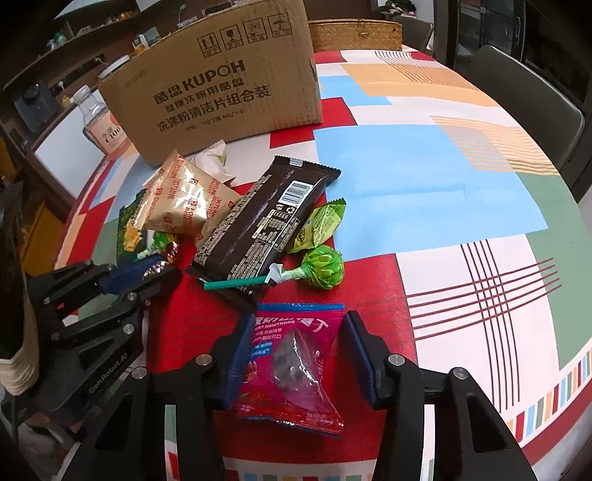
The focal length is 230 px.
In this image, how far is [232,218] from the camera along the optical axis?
0.157 metres

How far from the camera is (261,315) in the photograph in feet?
0.368

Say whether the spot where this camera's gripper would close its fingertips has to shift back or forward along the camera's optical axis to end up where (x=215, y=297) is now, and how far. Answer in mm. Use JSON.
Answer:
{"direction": "forward", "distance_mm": 20}

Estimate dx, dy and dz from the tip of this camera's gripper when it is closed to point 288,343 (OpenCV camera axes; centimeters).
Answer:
(-0.6, 0.4, -2.9)

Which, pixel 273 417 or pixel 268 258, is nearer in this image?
pixel 273 417

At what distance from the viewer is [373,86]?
0.262 meters

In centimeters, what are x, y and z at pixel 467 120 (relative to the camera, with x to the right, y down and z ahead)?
(22.1, -17.8, 20.0)

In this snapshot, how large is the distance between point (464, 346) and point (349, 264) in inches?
3.69

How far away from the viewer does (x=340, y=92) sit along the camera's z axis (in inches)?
10.20

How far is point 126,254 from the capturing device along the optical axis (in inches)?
7.01

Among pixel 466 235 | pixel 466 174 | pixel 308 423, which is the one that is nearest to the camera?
pixel 308 423

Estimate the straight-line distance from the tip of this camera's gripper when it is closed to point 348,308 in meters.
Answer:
0.028

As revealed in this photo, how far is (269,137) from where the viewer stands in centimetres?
22.6

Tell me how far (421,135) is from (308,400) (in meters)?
0.252

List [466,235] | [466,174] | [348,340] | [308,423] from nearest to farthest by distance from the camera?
[308,423] < [348,340] < [466,235] < [466,174]

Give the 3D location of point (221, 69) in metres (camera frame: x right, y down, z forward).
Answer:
(-0.073, -0.172, 0.150)

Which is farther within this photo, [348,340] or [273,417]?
[348,340]

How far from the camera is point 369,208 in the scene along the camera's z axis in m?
0.160

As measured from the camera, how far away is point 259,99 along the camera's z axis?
0.186 metres

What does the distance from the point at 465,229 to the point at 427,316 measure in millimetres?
77

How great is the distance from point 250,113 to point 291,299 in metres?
0.190

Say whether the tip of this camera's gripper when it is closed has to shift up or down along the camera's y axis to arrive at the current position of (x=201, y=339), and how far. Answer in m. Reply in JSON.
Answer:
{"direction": "down", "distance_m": 0.021}

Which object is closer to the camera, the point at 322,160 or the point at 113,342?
the point at 113,342

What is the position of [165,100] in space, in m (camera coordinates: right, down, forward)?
(-0.141, -0.162, 0.167)

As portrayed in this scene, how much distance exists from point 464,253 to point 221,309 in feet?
0.569

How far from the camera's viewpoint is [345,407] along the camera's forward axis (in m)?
0.104

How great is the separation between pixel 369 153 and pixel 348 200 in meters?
0.063
